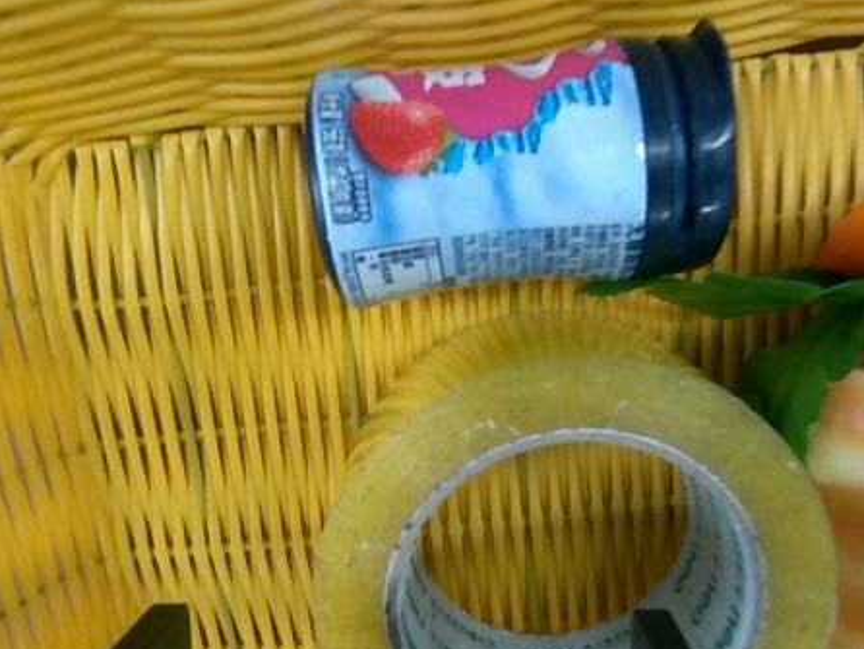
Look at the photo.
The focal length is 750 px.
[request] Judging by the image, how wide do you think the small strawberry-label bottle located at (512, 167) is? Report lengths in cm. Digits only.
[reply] 4.1
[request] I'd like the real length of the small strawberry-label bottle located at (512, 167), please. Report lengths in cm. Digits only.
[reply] 7.8
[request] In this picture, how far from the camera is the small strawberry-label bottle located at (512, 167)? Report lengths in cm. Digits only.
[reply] 13.7
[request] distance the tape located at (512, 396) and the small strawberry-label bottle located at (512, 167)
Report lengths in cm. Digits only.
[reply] 4.4
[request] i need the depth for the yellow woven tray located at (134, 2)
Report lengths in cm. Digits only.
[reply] 13.2
